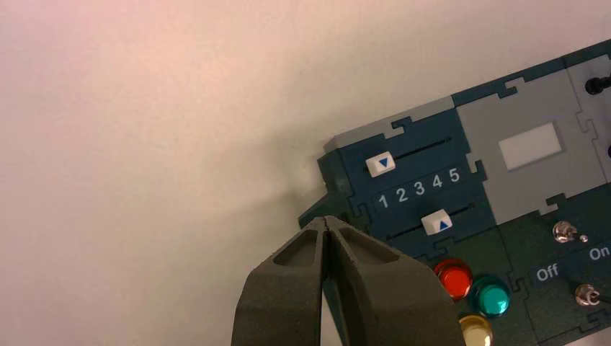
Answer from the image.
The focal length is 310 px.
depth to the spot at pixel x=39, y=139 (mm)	313
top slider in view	yes
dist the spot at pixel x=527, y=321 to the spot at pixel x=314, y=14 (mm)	341
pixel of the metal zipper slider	not found
